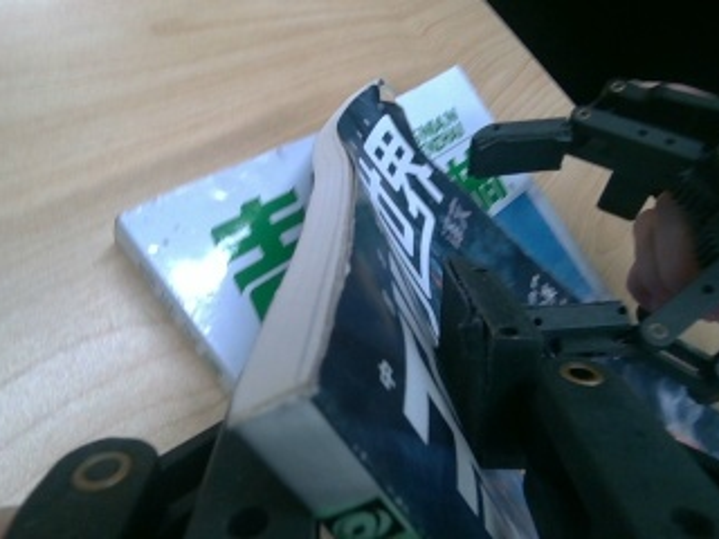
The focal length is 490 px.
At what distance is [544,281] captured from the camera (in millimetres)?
212

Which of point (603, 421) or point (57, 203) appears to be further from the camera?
point (57, 203)

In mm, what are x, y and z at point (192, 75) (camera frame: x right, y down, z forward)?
(-70, -82, 202)

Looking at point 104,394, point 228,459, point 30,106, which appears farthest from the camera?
point 30,106

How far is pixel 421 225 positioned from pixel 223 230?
0.236 ft

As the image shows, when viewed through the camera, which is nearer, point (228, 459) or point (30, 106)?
point (228, 459)

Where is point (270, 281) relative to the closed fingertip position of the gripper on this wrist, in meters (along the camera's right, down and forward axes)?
(-0.037, -0.002, 0.046)

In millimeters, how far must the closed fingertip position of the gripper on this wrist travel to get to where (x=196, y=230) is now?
74

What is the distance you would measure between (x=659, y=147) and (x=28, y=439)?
0.740 feet

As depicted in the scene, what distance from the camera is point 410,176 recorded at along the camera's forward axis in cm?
18.8

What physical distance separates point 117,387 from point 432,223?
0.121 metres

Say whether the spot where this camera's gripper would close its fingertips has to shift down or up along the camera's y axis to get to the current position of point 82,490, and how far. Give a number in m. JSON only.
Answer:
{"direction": "down", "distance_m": 0.019}

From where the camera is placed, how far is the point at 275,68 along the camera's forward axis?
23.0cm

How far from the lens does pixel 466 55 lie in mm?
336

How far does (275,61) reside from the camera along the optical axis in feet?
0.762

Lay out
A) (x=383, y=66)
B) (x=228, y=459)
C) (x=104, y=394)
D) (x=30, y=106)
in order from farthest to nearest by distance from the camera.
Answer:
(x=383, y=66) → (x=30, y=106) → (x=104, y=394) → (x=228, y=459)

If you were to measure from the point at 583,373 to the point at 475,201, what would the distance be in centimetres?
16.4

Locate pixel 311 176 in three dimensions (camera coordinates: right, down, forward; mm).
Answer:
(-19, -36, 187)

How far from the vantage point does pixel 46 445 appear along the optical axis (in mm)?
124

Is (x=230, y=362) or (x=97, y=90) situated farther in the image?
(x=97, y=90)

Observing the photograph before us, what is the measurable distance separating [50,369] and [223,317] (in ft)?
0.159

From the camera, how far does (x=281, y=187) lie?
0.176 meters

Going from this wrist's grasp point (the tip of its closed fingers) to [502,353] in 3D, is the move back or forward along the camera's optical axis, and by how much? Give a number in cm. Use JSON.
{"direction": "back", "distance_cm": 3.7}

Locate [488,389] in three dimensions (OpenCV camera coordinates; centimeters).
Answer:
(2.1, 1.9, 7.8)

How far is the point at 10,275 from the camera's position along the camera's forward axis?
0.136 meters

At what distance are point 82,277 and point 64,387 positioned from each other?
0.034 metres

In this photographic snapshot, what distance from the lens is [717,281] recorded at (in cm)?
15.6
